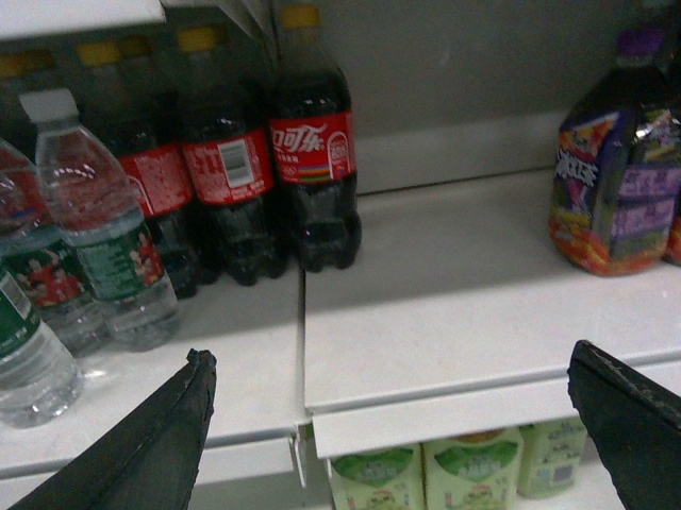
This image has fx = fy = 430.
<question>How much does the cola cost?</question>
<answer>Can't tell from the photo.</answer>
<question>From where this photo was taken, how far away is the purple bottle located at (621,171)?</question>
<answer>334 mm.</answer>
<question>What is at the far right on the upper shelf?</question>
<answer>It is a dark drink bottle with a purple cap and a colourful purple and orange label.</answer>
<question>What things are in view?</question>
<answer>There are cola bottles, clear water bottles, dark bottles with purple labels, green cartons or packs, white shelves and two black gripper fingers.</answer>
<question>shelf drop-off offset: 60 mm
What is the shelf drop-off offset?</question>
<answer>The shelf drop-off offset is 60 mm.</answer>
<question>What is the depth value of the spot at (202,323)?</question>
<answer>410 mm.</answer>
